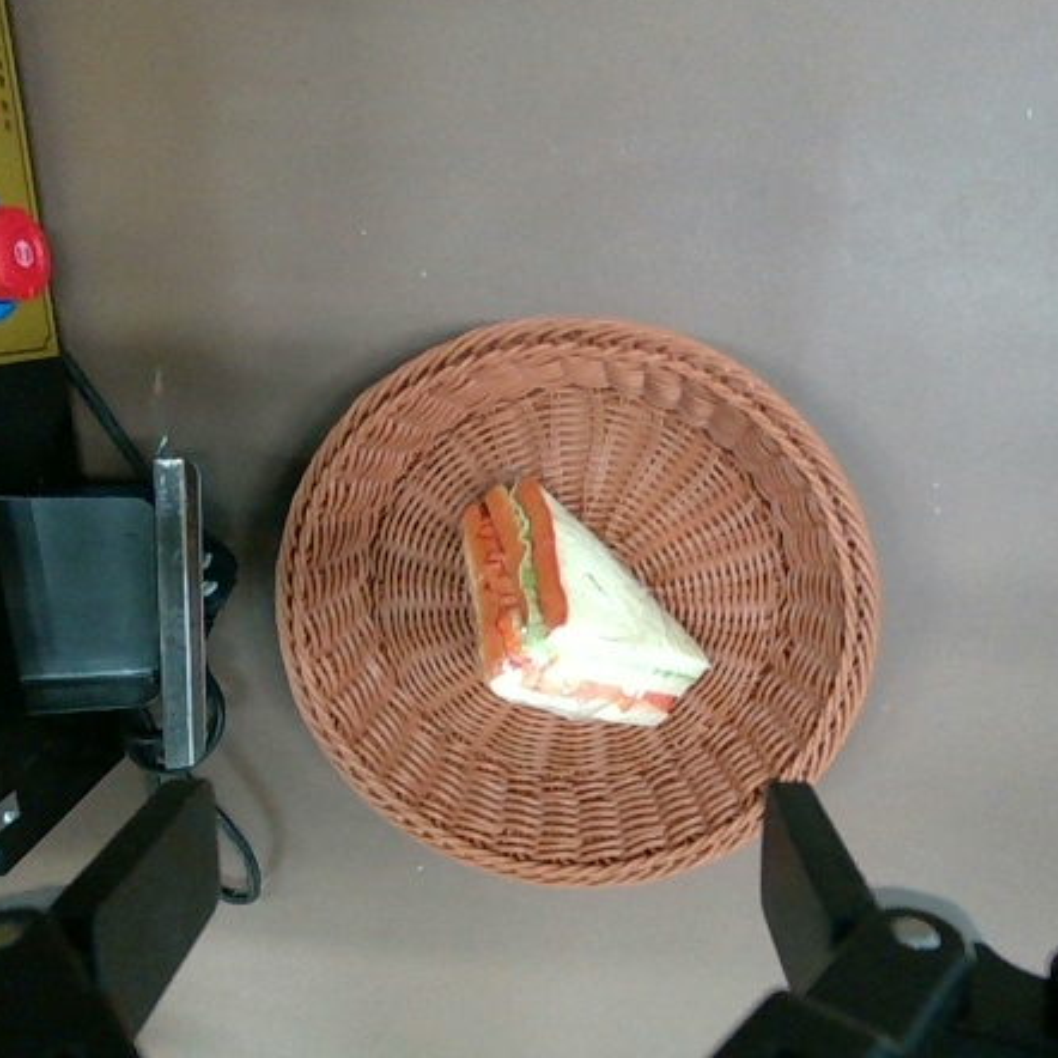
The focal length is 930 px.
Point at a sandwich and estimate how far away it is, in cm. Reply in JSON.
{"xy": [578, 645], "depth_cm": 37.8}
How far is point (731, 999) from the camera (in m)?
0.562
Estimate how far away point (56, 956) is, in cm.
10.1
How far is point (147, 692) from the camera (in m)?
0.458
